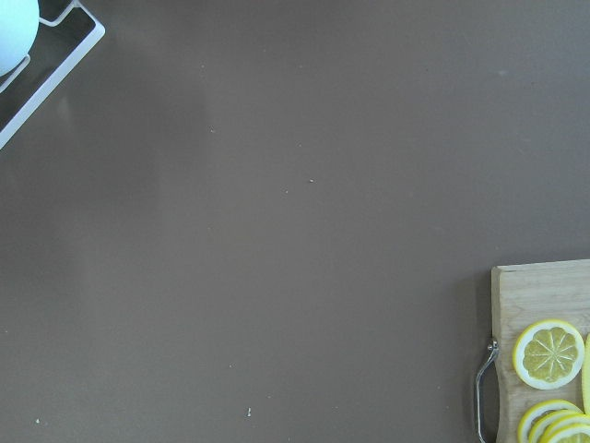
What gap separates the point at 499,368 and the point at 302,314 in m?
0.171

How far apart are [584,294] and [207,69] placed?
0.358m

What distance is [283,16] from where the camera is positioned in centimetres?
34.4

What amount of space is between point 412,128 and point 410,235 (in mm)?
89

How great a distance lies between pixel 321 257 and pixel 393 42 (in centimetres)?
18.4

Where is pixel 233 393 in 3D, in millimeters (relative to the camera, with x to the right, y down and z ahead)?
(-54, 149, 374)

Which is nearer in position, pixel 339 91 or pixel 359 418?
pixel 339 91

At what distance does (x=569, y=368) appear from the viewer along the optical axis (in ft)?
1.144

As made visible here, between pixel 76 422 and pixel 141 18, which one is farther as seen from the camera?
pixel 76 422

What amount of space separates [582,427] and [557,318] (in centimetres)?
8.8

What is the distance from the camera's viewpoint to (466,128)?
0.353m

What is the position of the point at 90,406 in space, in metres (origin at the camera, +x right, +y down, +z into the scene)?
(-0.180, 0.161, 0.375)

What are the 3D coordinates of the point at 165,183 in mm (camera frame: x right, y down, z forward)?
(-108, -34, 357)

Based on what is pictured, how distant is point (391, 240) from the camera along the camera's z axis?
0.362 m

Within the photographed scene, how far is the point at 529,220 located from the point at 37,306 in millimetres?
426

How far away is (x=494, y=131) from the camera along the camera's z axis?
35.3 cm

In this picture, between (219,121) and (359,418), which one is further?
(359,418)

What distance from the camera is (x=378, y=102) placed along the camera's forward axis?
35.1 cm

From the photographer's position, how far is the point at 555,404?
352 mm

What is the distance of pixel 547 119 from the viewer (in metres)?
0.352

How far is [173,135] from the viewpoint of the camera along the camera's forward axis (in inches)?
13.92
